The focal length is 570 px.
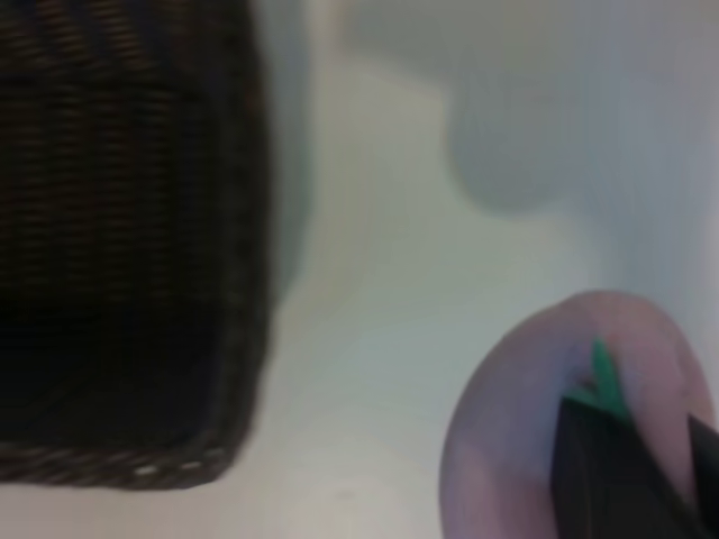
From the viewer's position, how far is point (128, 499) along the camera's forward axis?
0.809 feet

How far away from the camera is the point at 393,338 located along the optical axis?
0.245m

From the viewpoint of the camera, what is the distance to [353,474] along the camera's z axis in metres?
0.243

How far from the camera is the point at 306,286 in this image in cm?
24.7

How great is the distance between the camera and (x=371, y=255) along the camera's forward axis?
0.247 metres

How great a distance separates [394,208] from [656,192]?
0.110 metres

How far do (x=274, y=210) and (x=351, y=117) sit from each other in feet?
0.171

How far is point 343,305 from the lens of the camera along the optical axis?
0.246 m

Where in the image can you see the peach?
[529,426]

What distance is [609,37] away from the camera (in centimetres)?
24.7

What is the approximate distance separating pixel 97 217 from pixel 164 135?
0.151 feet

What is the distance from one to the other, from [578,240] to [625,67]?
0.250 feet

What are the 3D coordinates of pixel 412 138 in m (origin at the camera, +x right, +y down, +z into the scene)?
(0.021, -0.051, 0.248)

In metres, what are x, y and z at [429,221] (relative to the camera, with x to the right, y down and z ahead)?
(0.029, -0.015, 0.247)

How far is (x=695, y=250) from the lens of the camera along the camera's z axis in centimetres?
24.2
